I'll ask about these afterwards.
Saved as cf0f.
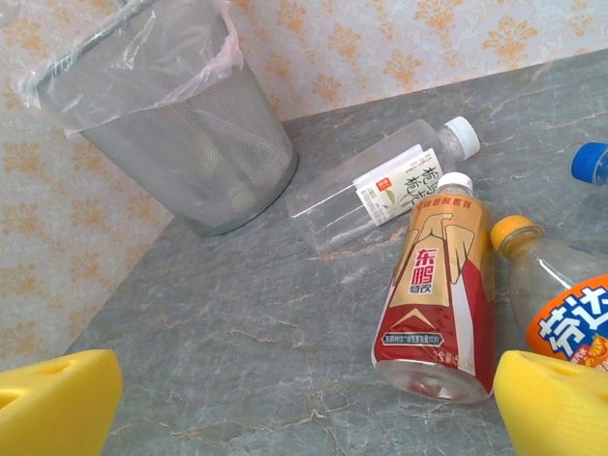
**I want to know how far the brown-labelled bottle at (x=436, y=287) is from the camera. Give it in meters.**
0.238 m

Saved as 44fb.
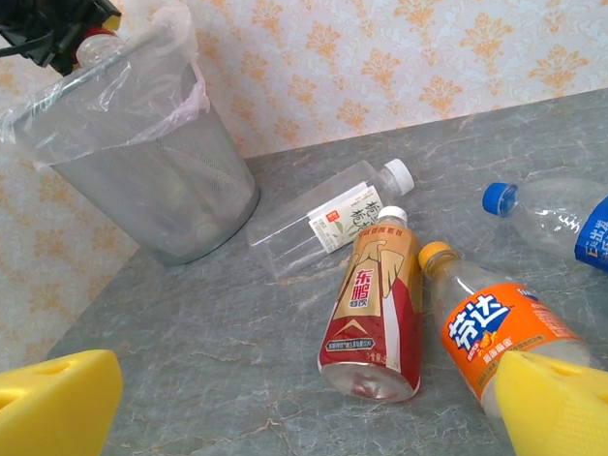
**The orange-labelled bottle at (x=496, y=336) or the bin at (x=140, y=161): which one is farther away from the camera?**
the bin

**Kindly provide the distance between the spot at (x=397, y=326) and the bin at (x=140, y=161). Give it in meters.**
0.370 m

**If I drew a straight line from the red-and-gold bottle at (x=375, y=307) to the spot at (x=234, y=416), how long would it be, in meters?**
0.175 m

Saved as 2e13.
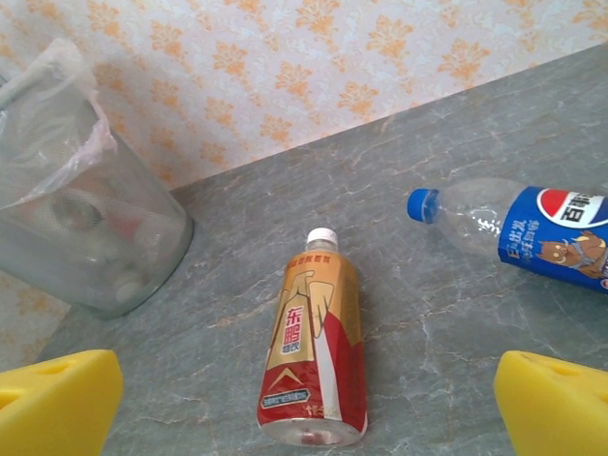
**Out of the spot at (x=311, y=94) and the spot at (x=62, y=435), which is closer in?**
the spot at (x=62, y=435)

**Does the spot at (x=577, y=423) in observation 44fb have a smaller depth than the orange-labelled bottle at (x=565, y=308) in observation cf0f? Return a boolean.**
true

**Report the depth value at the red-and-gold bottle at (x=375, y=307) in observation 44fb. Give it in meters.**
0.280 m

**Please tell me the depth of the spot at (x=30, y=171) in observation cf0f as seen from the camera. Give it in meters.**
0.586 m

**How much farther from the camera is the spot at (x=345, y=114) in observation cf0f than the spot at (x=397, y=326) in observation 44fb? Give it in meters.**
0.349 m

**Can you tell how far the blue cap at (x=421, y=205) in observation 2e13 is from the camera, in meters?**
0.327 m

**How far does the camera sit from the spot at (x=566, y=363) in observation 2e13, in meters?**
0.083 m

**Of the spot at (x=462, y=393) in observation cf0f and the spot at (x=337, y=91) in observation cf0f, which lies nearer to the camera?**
the spot at (x=462, y=393) in observation cf0f

